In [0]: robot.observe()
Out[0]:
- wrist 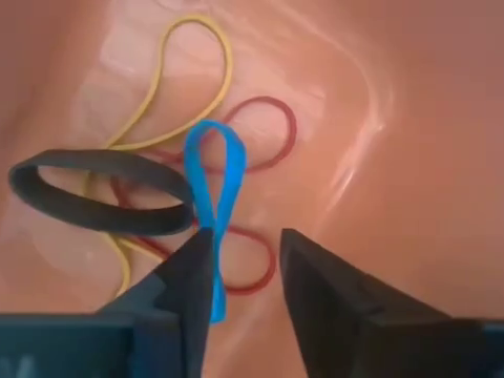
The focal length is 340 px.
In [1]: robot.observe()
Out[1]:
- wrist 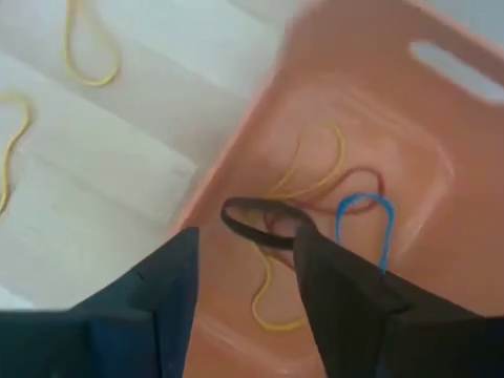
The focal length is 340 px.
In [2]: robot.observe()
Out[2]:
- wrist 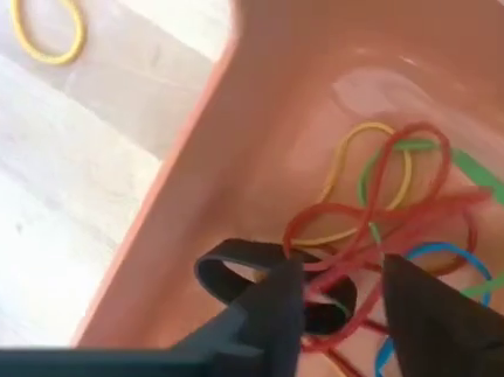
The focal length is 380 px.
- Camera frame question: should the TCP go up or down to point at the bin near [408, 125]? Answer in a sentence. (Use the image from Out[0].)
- The gripper should go up.
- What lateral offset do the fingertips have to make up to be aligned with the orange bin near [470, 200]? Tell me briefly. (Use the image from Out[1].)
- Roughly 12.8cm to the right.
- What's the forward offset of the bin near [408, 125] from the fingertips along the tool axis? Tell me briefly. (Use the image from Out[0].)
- About 2.9cm.
